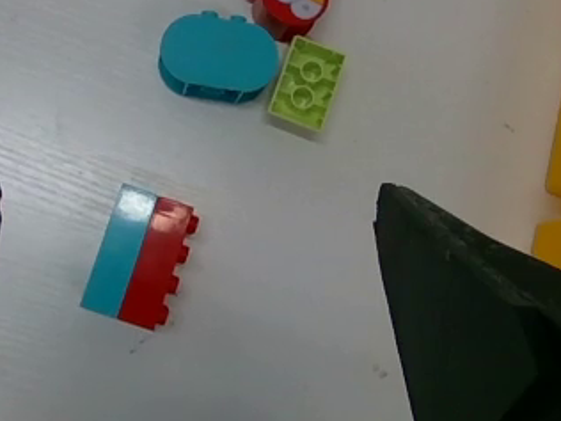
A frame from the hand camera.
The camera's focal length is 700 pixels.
Q1. is the joined teal-and-red studded brick near (139, 256) thinner than 0.016m across
A1. no

Q2. Tell me the distance from the camera to the small light green square brick near (308, 80). Give it in m. Use a full sentence.
A2. The camera sees the small light green square brick near (308, 80) at a depth of 0.381m.

Q3. More than 0.032m wide: is that true of the teal rounded brick near (215, 55)?
A3. yes

